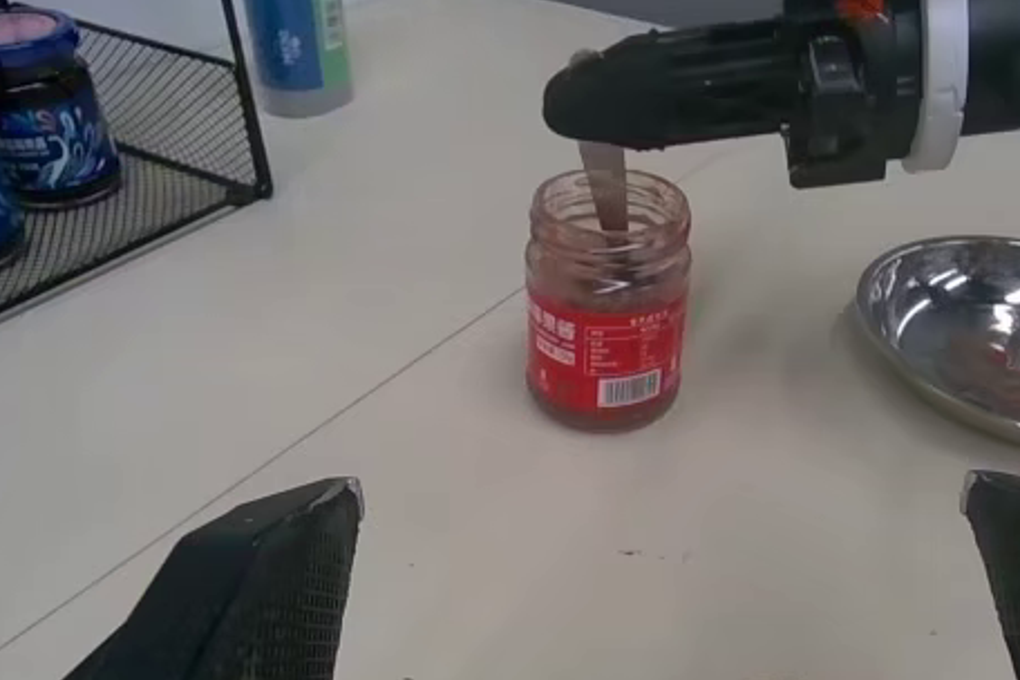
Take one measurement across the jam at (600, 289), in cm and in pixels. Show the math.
Actual size ≈ 5.3 cm
Edges: (526, 289), (687, 289)
Apparent size = 687 - 526 = 161 px
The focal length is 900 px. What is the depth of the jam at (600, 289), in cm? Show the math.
Depth = focal length × actual size / apparent size = 900 × 5.3 / 161 = 29.6 cm
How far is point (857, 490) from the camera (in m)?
0.298
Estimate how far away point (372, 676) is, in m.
0.238
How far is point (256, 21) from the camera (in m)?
0.516
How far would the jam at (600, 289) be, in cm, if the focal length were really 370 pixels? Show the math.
Depth = focal length × actual size / apparent size = 370 × 5.3 / 161 = 12.2 cm
